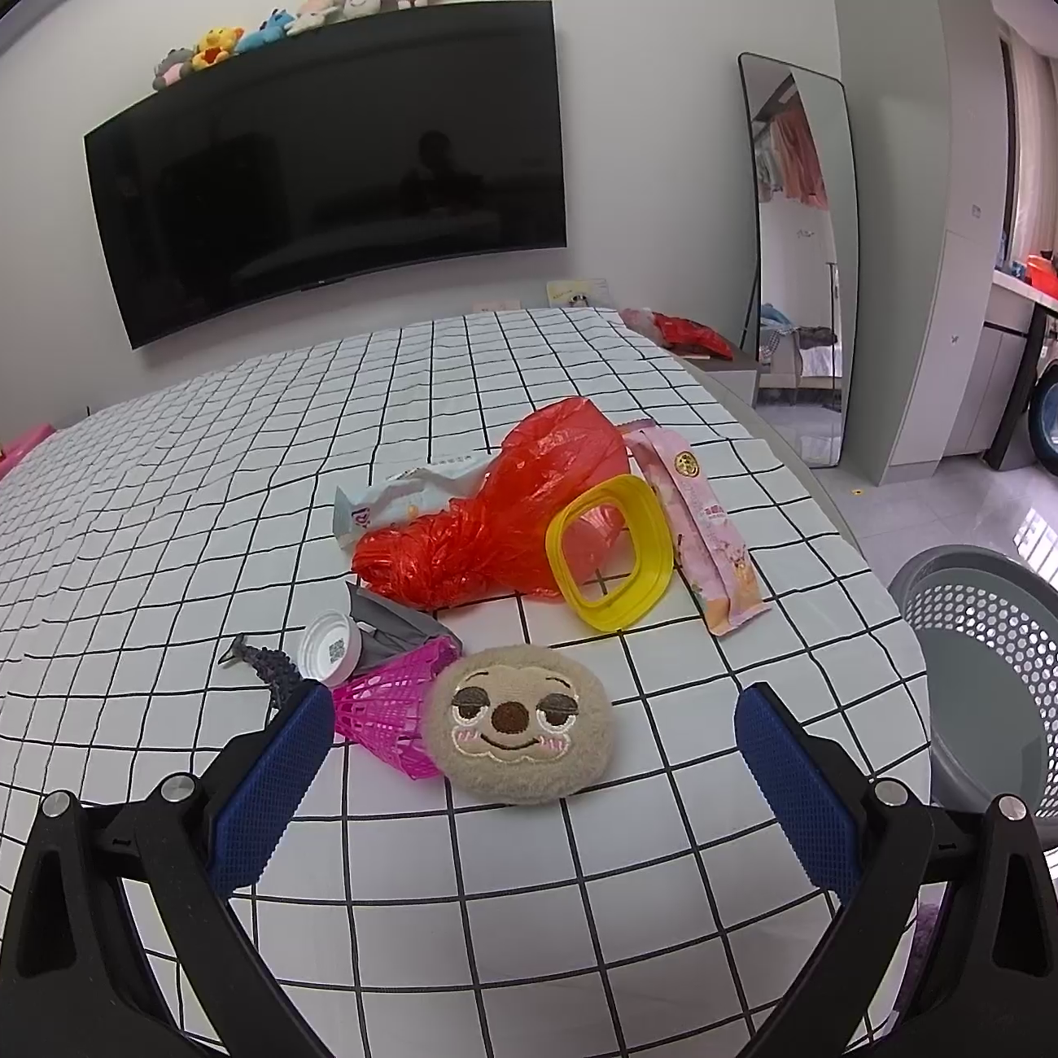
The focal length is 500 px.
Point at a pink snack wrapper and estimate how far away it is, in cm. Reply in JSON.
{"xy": [707, 530], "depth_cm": 24.9}
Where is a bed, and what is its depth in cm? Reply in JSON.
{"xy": [129, 522], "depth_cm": 36.0}
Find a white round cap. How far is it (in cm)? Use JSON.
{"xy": [330, 648], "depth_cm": 24.4}
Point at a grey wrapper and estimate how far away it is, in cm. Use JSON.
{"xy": [394, 623], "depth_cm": 23.7}
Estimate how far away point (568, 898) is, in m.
0.155
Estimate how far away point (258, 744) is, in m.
0.077
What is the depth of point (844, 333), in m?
1.377
